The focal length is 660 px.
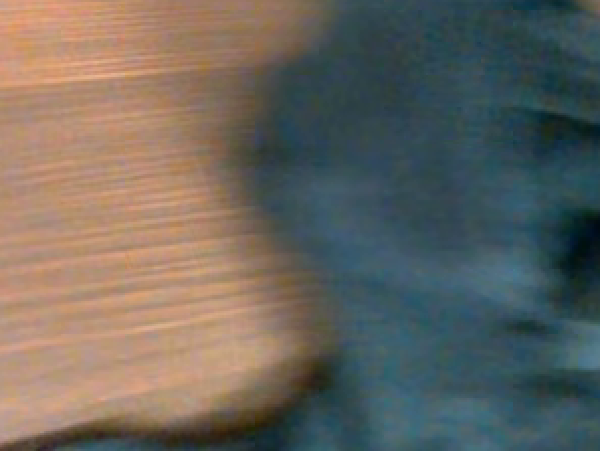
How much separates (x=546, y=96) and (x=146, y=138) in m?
0.17

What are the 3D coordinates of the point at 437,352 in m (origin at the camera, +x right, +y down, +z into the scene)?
(0.061, 0.056, 0.283)

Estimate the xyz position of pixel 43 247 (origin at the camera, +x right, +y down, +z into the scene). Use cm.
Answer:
(-10.0, 0.9, 27.3)

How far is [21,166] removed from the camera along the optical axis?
0.27m

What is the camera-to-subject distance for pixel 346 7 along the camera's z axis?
0.953 ft

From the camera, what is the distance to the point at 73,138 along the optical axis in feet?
0.90

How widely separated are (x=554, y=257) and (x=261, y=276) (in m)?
0.13

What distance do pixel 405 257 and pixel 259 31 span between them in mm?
115

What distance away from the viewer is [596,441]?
0.952 feet

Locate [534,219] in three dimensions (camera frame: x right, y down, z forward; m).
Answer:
(0.098, -0.003, 0.266)

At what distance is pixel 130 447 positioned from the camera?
0.28 m

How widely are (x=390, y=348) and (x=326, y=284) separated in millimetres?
40

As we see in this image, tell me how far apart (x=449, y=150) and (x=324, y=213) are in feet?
0.19

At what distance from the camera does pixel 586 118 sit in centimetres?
26.4

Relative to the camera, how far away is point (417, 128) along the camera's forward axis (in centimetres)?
27.1

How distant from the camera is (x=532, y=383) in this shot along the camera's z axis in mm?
285

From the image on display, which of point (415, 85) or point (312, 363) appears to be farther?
point (312, 363)

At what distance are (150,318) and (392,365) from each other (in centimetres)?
10.4

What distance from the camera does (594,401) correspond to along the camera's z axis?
0.29 metres

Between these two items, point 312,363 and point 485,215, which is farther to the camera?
point 312,363

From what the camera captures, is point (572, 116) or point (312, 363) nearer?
point (572, 116)
